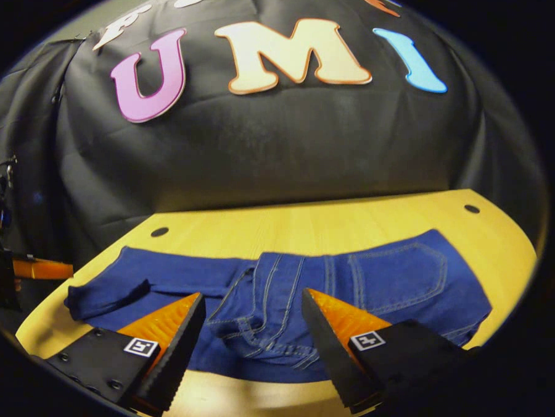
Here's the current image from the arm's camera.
the spot at (122, 158) distance from lens: 459 mm
farther target (the spot at (269, 227), the spot at (232, 207)): the spot at (232, 207)
depth to the spot at (269, 78): 370 mm
range the spot at (269, 78) to the spot at (269, 227): 400 mm
front-most of the spot at (151, 202), the spot at (171, 312): the spot at (171, 312)
the spot at (328, 215) depth from viewpoint: 461 mm
line length the spot at (171, 312) to the spot at (151, 202): 572 mm
